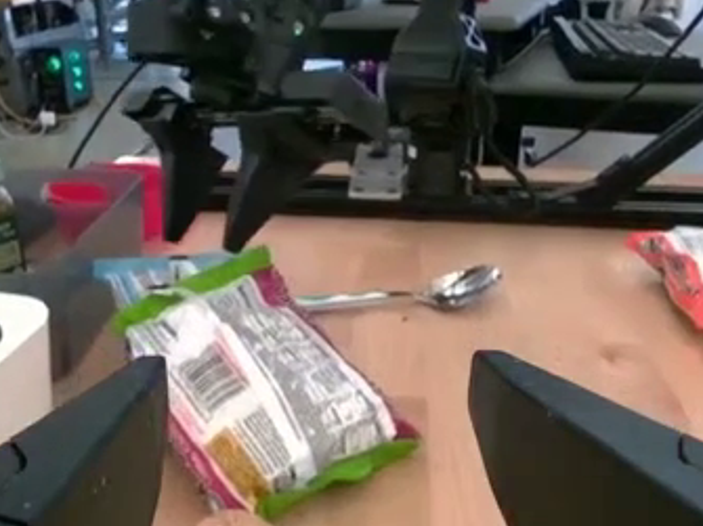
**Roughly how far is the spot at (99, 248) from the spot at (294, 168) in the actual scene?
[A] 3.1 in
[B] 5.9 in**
B

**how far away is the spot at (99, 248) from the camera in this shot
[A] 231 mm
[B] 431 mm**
B

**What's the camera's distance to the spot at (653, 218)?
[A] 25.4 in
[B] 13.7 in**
A

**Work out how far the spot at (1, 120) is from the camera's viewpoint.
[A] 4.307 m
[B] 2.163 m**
A

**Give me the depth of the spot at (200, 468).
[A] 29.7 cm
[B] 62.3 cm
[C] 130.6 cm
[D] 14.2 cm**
A

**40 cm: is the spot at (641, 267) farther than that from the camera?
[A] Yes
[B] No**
A

